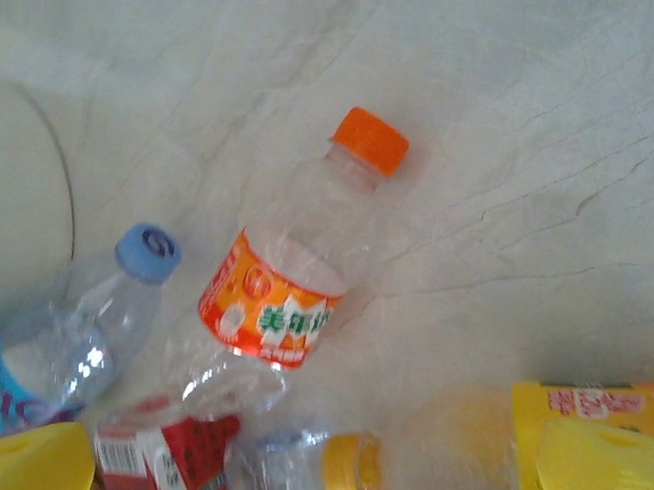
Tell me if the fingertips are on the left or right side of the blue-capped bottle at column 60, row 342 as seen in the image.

Right

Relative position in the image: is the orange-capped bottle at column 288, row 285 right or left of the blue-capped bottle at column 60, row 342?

Right

